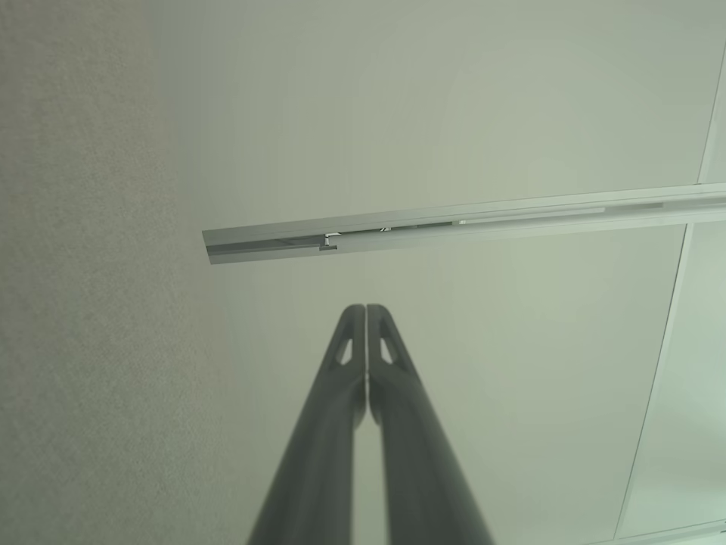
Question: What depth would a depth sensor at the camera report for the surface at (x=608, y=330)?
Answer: Around 24.5 inches

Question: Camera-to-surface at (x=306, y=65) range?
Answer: Around 19.8 inches

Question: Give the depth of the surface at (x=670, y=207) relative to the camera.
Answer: Around 21.9 inches

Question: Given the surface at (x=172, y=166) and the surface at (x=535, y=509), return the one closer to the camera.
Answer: The surface at (x=172, y=166)

